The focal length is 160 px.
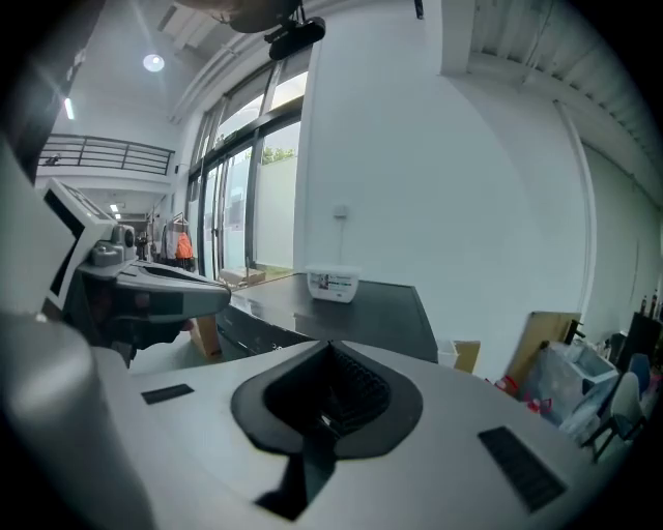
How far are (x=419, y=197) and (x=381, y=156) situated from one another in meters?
0.356

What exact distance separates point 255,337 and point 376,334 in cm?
26.7

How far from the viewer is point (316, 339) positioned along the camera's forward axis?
0.261 metres

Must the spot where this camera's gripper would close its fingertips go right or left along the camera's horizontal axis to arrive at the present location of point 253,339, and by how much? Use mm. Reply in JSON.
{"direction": "left", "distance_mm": 176}

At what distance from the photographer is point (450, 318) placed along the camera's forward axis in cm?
79.7

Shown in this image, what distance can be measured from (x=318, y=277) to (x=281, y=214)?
144.6 centimetres

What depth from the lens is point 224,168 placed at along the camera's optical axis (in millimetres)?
2064

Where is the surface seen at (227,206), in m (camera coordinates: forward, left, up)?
(2.104, 1.625, 0.918)

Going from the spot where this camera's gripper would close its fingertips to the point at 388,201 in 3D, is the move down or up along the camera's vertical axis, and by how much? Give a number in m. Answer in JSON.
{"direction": "up", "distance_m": 0.443}

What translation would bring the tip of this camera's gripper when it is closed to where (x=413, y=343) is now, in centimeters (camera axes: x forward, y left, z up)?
(13.9, -15.6, -8.8)

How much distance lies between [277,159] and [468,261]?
2.110m

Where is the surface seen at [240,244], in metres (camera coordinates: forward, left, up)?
(2.022, 1.276, 0.286)

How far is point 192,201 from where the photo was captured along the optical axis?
272.1 centimetres

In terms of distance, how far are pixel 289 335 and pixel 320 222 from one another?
0.928 meters

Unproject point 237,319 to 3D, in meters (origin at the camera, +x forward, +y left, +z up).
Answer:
(0.354, 0.239, -0.139)

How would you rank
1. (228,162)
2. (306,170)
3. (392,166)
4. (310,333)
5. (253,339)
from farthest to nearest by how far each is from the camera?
(228,162), (306,170), (392,166), (253,339), (310,333)

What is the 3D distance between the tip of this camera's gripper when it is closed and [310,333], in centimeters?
18.9

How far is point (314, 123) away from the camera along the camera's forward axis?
3.329 ft

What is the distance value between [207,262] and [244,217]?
1.503 m

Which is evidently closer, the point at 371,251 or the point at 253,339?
the point at 253,339

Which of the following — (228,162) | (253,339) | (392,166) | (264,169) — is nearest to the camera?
(253,339)

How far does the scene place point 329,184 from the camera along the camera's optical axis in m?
1.029

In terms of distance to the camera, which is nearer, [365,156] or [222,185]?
[365,156]

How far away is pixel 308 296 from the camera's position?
491mm

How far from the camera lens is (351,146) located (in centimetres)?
92.7

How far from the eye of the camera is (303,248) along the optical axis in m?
1.164

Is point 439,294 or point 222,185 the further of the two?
point 222,185
